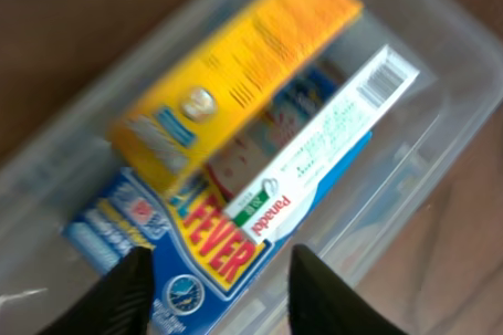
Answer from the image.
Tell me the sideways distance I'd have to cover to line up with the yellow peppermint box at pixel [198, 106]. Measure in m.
0.006 m to the left.
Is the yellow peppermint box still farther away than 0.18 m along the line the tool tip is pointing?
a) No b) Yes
a
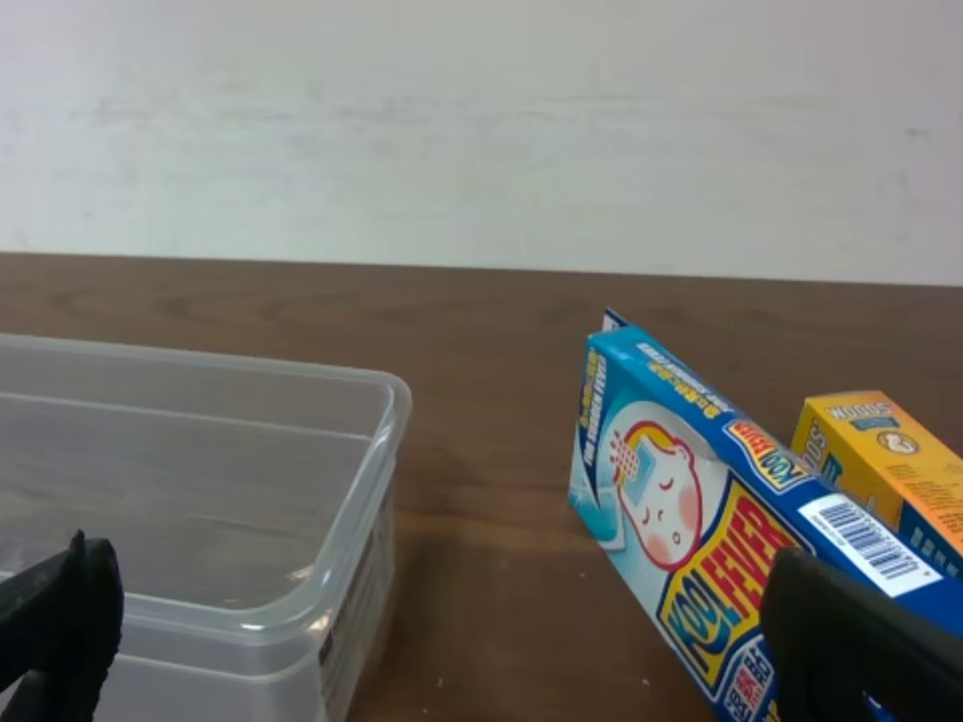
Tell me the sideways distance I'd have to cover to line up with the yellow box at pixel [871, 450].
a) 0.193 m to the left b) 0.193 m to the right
b
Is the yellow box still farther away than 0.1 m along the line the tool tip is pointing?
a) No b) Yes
b
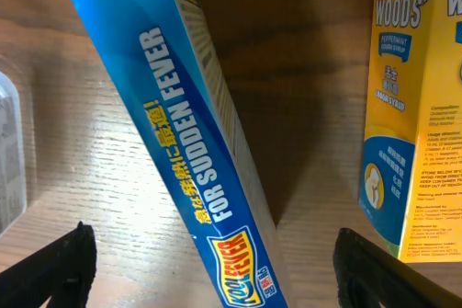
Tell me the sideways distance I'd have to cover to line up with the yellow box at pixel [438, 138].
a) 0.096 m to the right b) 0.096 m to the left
a
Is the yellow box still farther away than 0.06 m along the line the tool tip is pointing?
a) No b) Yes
a
